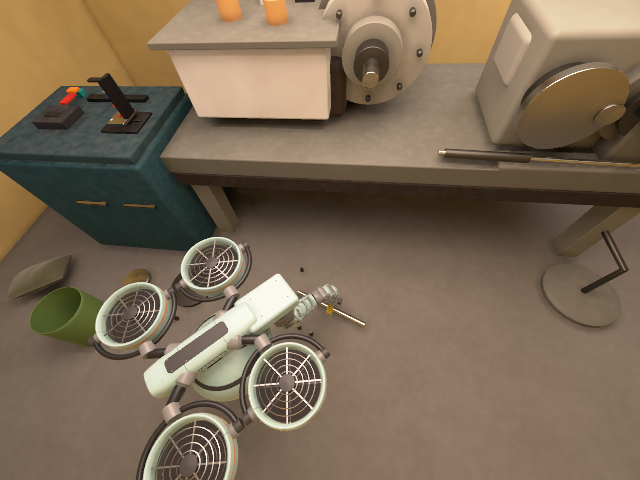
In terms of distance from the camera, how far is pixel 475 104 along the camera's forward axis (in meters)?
1.60

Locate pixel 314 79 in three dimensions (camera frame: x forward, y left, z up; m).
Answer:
(1.302, 0.026, 0.760)

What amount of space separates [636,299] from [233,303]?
238.1cm

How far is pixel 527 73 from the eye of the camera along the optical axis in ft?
3.68

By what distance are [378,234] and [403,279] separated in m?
0.40

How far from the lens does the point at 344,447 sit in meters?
1.39

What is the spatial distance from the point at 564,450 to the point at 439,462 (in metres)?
0.61

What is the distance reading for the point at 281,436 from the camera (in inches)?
56.52

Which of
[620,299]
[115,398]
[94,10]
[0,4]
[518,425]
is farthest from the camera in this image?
[94,10]

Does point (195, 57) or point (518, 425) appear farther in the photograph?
point (518, 425)

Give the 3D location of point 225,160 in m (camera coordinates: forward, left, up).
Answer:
(1.485, 0.510, 0.429)

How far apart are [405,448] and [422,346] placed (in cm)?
51.7

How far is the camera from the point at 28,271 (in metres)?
1.91

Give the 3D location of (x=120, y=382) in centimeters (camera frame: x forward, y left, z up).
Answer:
(162.9, 118.2, -84.4)

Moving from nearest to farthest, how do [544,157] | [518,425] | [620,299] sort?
1. [544,157]
2. [518,425]
3. [620,299]

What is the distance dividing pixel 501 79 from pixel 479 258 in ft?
3.65

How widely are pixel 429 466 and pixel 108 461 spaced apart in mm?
1630

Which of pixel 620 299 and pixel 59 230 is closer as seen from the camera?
pixel 620 299

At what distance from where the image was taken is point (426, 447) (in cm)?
137.3

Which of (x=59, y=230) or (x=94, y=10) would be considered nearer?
(x=59, y=230)

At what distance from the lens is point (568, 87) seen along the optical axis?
1005 mm

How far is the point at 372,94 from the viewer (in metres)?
1.50

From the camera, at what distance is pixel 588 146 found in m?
1.33
